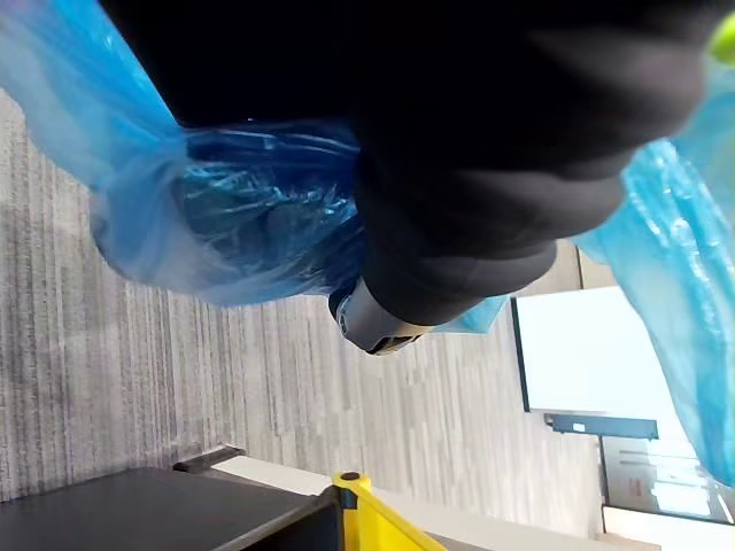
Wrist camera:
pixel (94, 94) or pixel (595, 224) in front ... pixel (595, 224)
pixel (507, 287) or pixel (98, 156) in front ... pixel (507, 287)
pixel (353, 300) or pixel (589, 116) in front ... pixel (589, 116)
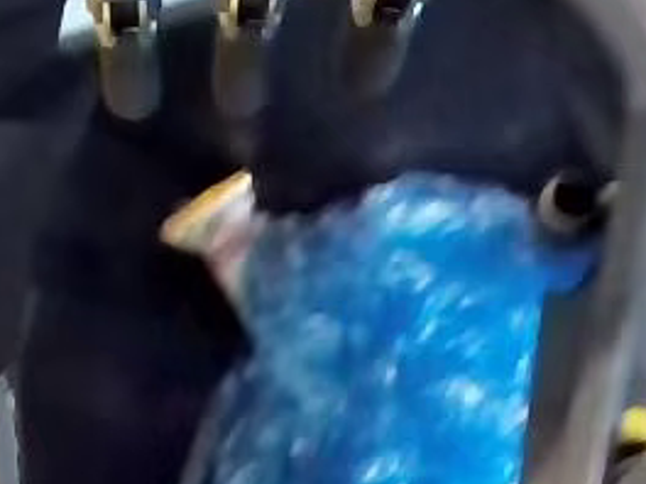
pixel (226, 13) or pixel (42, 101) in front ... pixel (42, 101)
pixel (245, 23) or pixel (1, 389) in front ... pixel (1, 389)
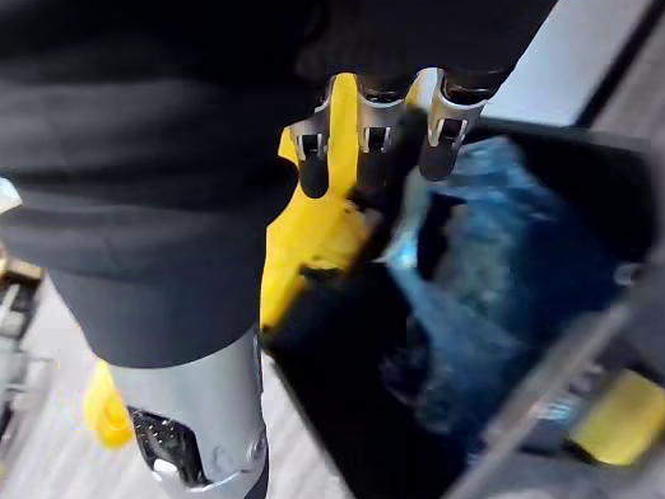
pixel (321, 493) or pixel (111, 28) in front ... pixel (111, 28)
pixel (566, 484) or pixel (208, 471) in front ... pixel (208, 471)
